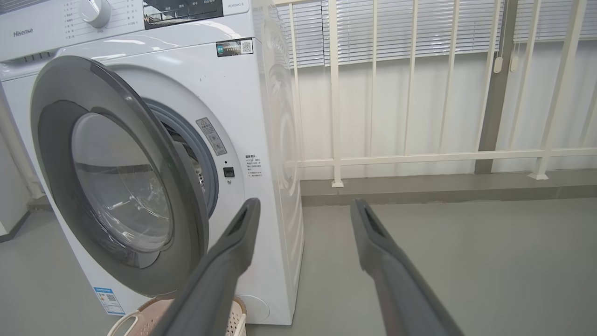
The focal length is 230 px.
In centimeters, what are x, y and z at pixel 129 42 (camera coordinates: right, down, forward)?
(-30.7, -26.6, 40.5)

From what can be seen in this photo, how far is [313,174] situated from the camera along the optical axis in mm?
1532

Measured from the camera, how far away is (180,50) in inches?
15.73

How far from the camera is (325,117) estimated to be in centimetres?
139.8

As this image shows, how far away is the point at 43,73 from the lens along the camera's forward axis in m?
0.371

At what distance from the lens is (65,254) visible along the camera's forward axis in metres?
1.098

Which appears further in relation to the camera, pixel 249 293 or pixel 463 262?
pixel 463 262

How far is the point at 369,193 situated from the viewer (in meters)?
1.299

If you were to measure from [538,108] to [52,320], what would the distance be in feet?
7.801

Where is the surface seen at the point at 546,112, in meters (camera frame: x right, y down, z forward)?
(1.390, -0.424, 1.216)

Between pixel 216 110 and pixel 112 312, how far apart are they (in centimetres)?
72.2

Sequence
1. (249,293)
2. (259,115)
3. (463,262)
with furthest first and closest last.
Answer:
(463,262) > (249,293) > (259,115)

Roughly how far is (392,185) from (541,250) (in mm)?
699

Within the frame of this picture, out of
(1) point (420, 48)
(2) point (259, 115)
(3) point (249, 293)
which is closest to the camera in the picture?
(2) point (259, 115)

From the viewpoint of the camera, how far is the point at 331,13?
3.542 feet

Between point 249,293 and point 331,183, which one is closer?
point 249,293

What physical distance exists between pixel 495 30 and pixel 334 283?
4.777 ft

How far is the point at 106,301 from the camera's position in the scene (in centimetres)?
66.8

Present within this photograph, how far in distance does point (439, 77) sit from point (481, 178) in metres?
0.638

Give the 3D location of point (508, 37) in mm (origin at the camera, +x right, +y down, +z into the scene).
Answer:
(1080, -775, 1116)

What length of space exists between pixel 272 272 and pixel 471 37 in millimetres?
1479

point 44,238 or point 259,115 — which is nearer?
point 259,115

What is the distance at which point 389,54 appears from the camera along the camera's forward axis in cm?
120.7
